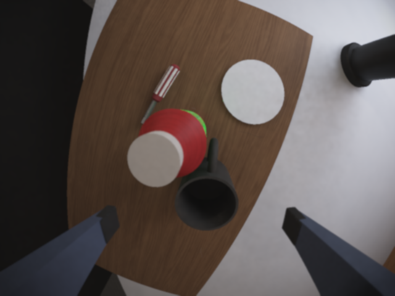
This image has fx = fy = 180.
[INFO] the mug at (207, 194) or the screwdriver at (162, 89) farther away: The mug
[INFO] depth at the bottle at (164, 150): 3.6 inches
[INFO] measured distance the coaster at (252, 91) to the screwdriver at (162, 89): 5.2 inches
